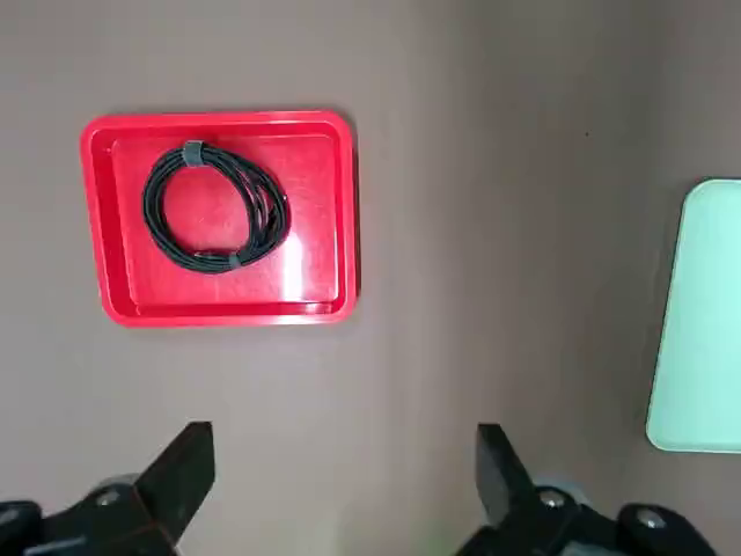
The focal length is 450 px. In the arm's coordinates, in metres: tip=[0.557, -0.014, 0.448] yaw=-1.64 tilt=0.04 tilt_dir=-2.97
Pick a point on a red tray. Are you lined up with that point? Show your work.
Red tray: at (323, 220)
Going straight down, the gripper lands at: (368, 267)
Error right in the image ≈ -0.057 m
Error up in the image ≈ 0.062 m
Image right, in the arm's axes = (cos(yaw), sin(yaw)) = (cos(-1.64), sin(-1.64)) = (-0.069, -0.998)
Image up, in the arm's axes = (-sin(yaw), cos(yaw)) = (0.998, -0.069)
Move = error right * image right + error up * image up = -0.057 * (-0.069, -0.998) + 0.062 * (0.998, -0.069) = (0.066, 0.053) m
New position = tip + move = (0.557, -0.014) + (0.066, 0.053) = (0.623, 0.039) m
Length of the move = sqrt(0.066^2 + 0.053^2) = 0.085 m
Lined up (within 0.02 m)? 0.085 >= 0.02, so no
